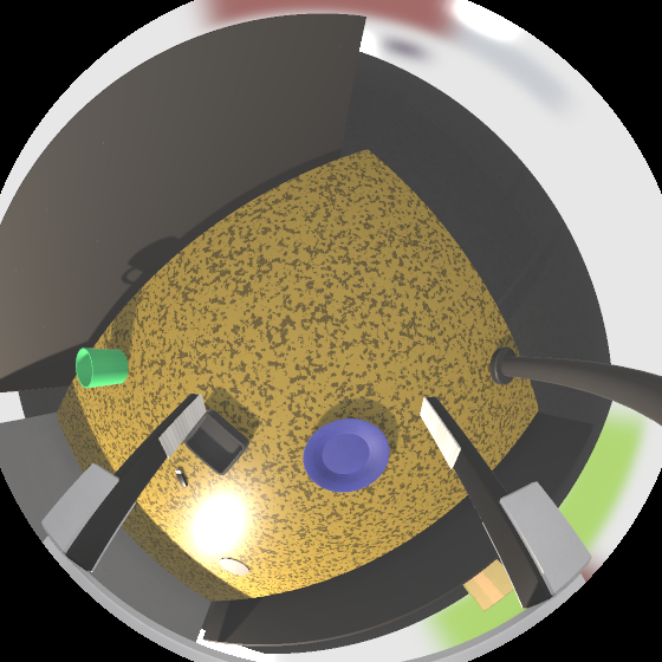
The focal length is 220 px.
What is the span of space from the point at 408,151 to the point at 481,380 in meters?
2.13

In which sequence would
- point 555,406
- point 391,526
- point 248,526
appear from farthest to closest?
point 555,406 → point 391,526 → point 248,526

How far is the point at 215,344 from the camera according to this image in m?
0.38

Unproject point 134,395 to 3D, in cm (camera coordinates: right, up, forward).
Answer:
(-44.1, -14.4, 34.7)

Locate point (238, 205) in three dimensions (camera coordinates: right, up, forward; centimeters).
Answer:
(-26.0, 35.3, 51.8)

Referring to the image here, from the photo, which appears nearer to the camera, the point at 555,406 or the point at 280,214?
the point at 280,214

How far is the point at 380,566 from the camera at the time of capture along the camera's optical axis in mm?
339

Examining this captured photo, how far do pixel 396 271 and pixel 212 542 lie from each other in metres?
0.79

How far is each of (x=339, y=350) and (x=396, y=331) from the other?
0.11 metres

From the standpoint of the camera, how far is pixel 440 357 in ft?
1.34

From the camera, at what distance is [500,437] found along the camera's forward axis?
1.330ft

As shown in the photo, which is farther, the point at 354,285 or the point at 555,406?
the point at 555,406

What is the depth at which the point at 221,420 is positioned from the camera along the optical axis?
352 mm

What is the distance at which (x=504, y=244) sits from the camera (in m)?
1.51

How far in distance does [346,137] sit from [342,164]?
1.71 m

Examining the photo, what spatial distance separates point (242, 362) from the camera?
377 mm

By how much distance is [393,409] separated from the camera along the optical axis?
1.283ft
